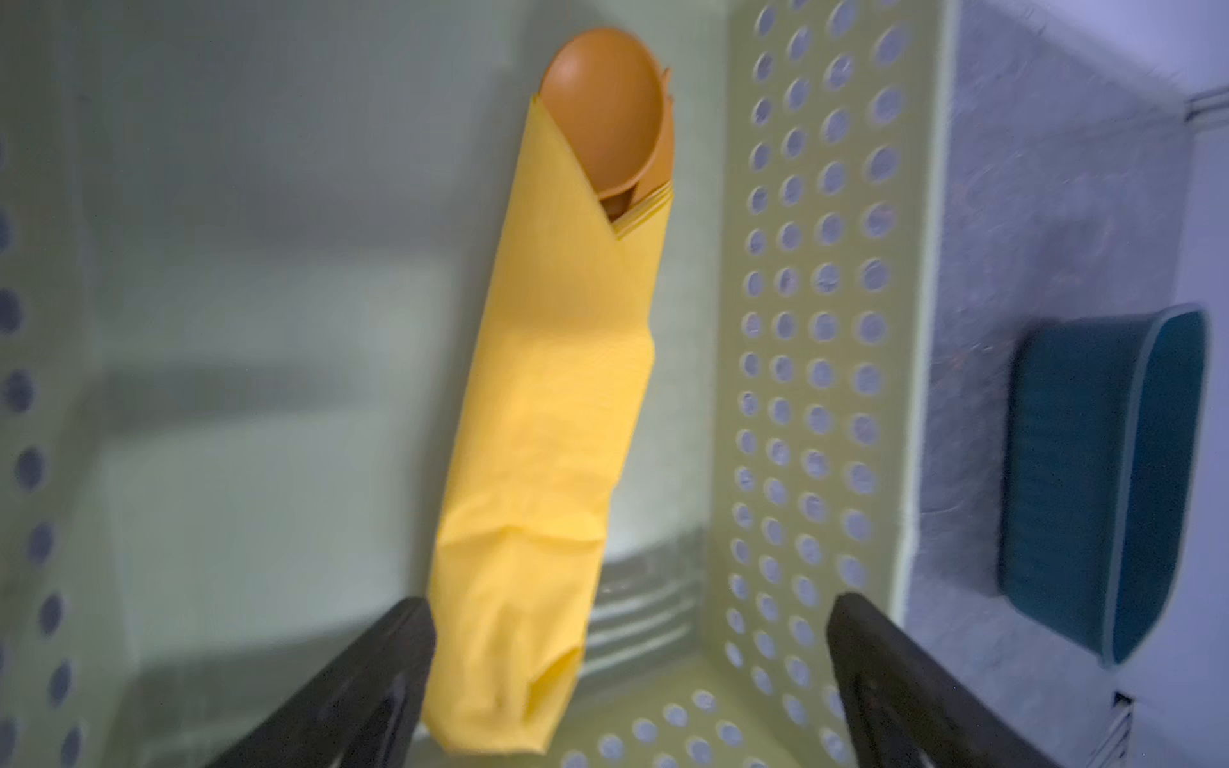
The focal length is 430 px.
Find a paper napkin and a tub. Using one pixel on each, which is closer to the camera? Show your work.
Paper napkin: at (552, 426), depth: about 13.3 cm
Tub: at (1096, 479), depth: about 28.2 cm
Compare the depths: 13.3 < 28.2
Closer: paper napkin
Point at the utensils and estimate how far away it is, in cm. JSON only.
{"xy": [602, 100], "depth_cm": 13.2}
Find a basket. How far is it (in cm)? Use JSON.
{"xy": [805, 372], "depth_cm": 14.7}
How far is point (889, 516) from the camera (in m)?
0.127
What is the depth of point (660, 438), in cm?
17.7
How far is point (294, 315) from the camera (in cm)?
12.0
